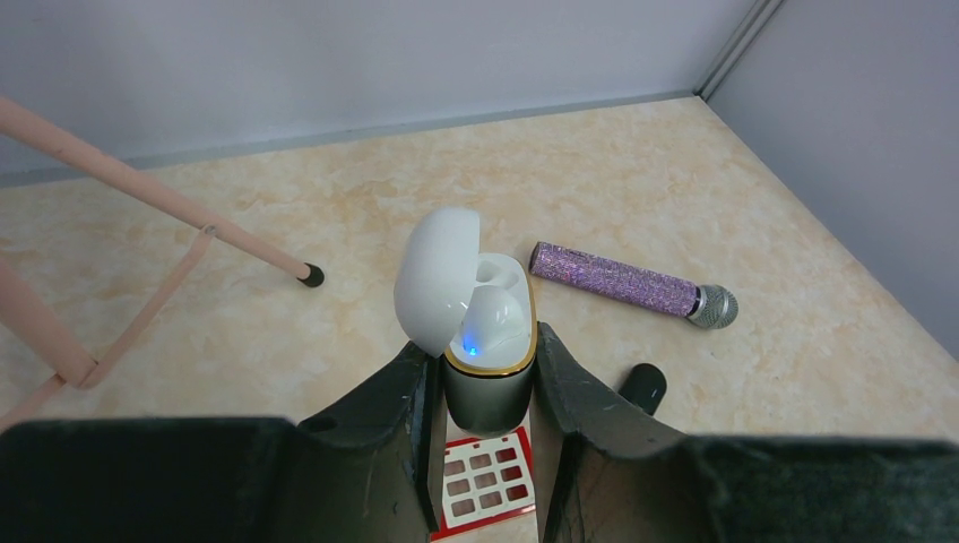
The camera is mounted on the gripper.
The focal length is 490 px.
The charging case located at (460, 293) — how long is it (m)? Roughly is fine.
0.05 m
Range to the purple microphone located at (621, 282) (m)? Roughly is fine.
0.52 m
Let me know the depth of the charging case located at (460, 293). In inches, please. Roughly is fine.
4 in
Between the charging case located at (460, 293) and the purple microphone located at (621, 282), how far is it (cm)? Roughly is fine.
44 cm
